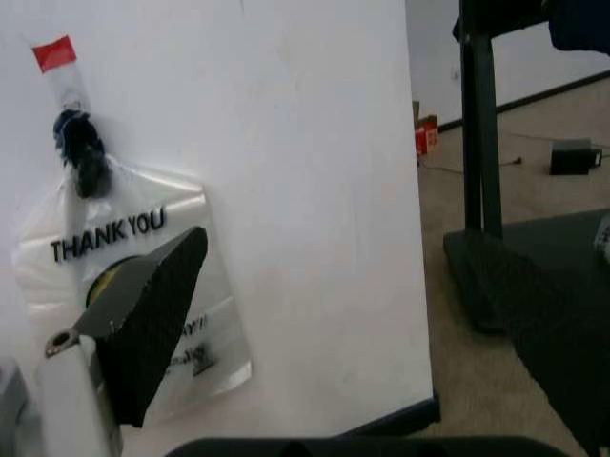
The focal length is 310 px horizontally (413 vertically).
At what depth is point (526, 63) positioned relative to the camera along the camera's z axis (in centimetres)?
248.3

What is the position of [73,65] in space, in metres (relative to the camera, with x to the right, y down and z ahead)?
(-0.323, -0.176, 0.438)

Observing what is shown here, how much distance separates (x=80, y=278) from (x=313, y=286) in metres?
0.376

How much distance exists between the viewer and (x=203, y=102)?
47.4 cm

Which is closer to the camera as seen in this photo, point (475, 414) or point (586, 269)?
point (475, 414)

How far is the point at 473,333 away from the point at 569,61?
2728 millimetres

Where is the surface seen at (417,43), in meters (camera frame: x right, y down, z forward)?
(0.894, -1.067, 2.345)

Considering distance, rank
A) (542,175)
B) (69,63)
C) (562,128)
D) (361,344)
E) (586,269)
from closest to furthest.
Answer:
(69,63) < (361,344) < (586,269) < (542,175) < (562,128)

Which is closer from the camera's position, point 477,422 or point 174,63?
point 174,63

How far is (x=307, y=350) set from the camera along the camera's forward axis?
0.594 m

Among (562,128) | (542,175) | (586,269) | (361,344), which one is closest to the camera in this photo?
(361,344)

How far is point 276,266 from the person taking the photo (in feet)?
1.798

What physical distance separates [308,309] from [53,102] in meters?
0.466

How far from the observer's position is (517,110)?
2557 mm

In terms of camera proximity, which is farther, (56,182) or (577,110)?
(577,110)

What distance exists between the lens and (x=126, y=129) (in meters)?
0.466

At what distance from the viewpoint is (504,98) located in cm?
253.2

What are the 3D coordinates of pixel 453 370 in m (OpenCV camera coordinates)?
(0.386, 0.268, 0.777)

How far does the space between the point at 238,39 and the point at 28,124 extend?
0.319m

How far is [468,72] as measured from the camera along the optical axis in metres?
0.910

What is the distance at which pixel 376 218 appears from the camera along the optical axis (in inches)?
21.93

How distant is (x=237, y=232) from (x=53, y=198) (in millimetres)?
274

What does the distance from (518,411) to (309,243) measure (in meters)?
0.540
